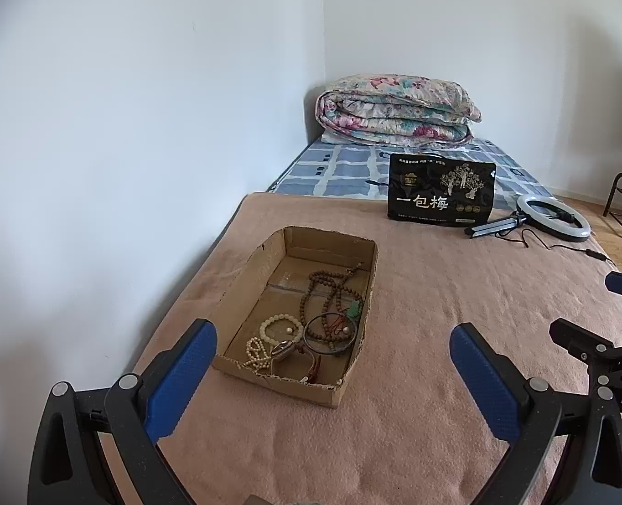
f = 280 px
Give an estimate of the distance between the surface at 483,452 and the surface at 365,117. Give it in cm.
120.2 cm.

I want to know how far the surface at 487,107 is from the camera. Give it in cm.
129.3 cm.

whether the surface at 365,117 is farther from the viewer than the surface at 509,141
No.

Does the surface at 417,322 appear deeper in the image than the surface at 375,35?
No.

For this image, determine the depth of the surface at 219,382. Give it in cm.
31.3 cm.

What's the spatial distance between the surface at 219,382 and the surface at 417,322 (cm)?
28.0 cm.

What's the z-distance of the surface at 483,452 from the camera (cm)?
20.3 cm.

